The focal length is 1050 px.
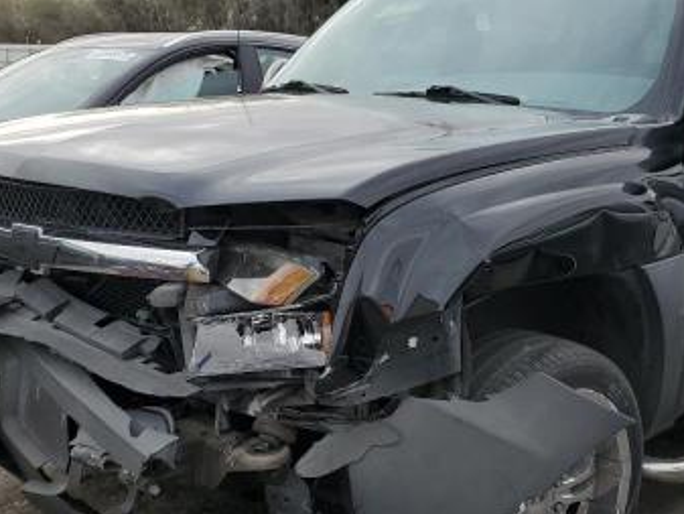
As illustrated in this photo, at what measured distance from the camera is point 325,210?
7.60 feet

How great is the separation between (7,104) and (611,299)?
175 inches

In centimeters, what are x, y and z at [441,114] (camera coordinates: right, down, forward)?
(30, -42, 315)

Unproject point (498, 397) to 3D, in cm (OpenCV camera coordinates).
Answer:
(37, 33, 244)

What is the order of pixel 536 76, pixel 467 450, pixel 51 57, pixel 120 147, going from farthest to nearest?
pixel 51 57, pixel 536 76, pixel 120 147, pixel 467 450

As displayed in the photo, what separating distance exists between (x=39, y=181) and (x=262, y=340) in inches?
31.8

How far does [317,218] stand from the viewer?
91.7 inches

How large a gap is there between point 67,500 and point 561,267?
4.53 ft

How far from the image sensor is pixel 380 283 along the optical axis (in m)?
2.25

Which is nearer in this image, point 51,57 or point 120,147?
point 120,147

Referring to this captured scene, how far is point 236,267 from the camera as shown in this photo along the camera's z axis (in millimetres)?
2379

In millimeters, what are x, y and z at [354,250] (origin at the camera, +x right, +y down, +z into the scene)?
(28, -13, 2310)

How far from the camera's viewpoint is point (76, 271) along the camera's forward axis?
2.62 m

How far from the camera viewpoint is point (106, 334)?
252 centimetres

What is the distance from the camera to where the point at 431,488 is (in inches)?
89.9

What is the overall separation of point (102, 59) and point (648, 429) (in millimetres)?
4235

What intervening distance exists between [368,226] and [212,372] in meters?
0.47

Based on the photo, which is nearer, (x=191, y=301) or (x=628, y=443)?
(x=191, y=301)

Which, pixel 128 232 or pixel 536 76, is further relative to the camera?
pixel 536 76

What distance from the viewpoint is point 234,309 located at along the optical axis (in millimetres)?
2334

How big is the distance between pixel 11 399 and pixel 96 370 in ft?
1.40

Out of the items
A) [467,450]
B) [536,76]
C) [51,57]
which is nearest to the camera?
[467,450]

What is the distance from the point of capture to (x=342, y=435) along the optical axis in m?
2.28
